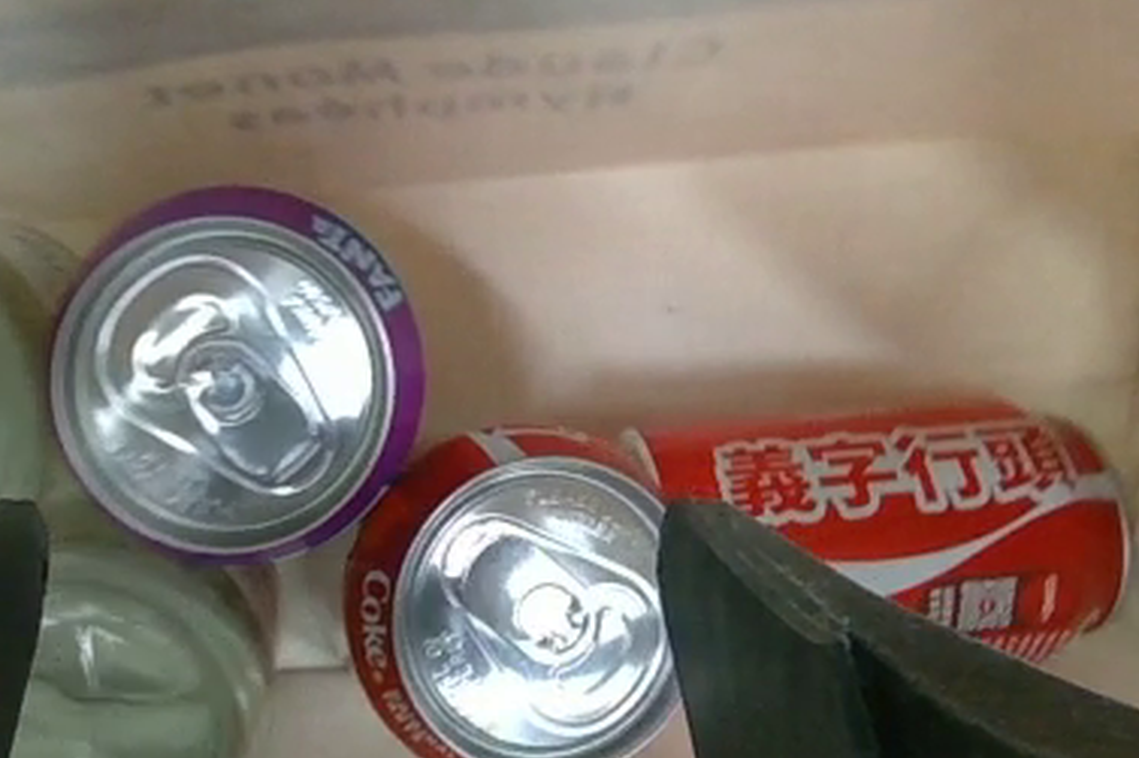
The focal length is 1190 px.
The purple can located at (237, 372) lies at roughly 7.3 inches from the camera.
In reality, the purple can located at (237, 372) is 2.2 inches wide.
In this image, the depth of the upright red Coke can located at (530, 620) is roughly 7.8 inches.
